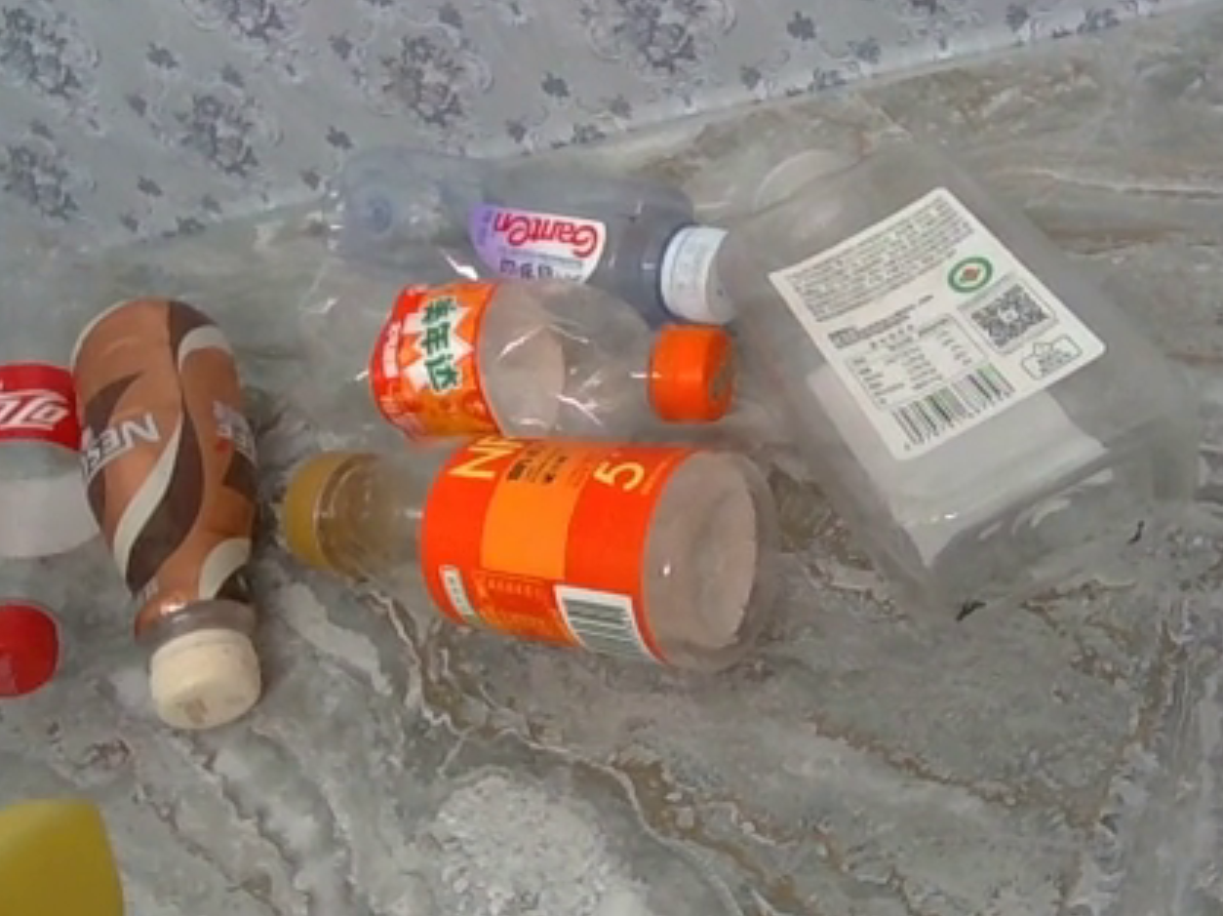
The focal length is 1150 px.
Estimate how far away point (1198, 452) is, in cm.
31.8
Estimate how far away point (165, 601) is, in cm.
36.2
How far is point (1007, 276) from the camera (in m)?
0.311
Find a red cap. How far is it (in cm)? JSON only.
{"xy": [7, 648], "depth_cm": 36.9}
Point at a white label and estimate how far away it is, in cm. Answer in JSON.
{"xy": [931, 323], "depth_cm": 31.4}
